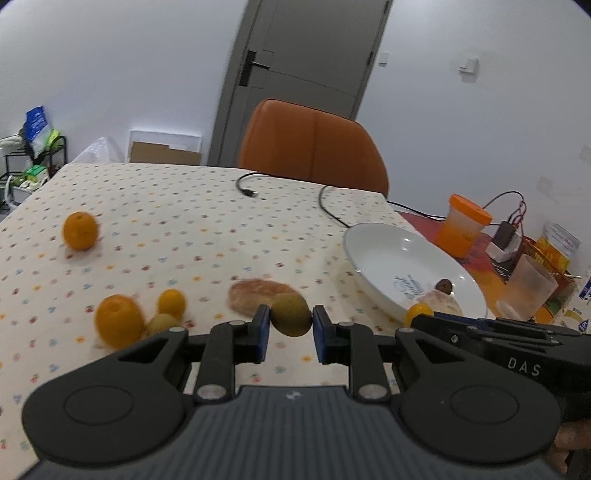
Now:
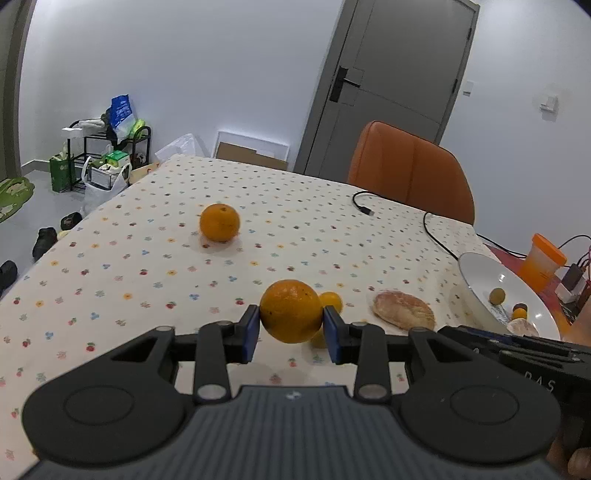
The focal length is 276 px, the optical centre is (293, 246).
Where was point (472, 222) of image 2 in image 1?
[384, 190]
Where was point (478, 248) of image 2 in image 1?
[388, 216]
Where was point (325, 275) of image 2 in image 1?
[182, 270]
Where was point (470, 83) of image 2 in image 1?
[386, 54]
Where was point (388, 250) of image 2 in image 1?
[266, 233]
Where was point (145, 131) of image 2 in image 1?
[60, 141]
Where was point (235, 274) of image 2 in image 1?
[90, 281]
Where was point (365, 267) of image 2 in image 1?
[232, 254]
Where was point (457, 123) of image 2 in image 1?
[373, 94]
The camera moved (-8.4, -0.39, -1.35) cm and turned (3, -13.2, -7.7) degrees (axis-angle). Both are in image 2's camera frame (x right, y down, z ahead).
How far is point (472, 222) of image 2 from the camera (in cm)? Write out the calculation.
Match in image 1: (384, 190)
Lens distortion: too large to triangulate
Estimated depth ≈ 71.2 cm
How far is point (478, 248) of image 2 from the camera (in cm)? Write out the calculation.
Match in image 1: (388, 216)
Lens distortion: too large to triangulate
Estimated depth ≈ 49.8 cm
